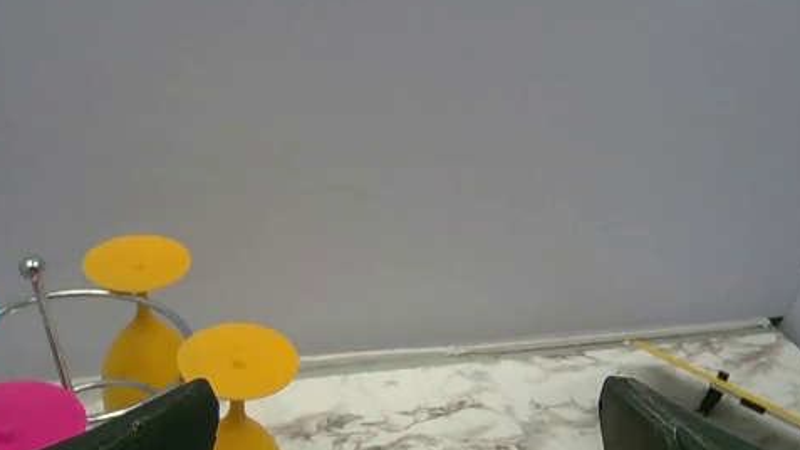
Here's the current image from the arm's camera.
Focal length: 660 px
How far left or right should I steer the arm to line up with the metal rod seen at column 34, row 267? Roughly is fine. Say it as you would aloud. nine inches to the left
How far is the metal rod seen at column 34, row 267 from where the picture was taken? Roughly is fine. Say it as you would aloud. fourteen inches
